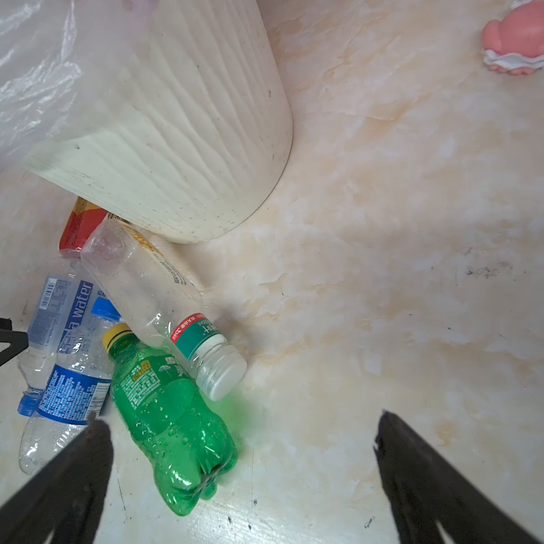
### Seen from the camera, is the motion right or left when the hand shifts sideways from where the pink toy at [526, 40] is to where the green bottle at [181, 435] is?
left

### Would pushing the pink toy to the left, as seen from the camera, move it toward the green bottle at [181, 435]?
yes

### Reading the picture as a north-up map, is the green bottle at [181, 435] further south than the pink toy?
yes

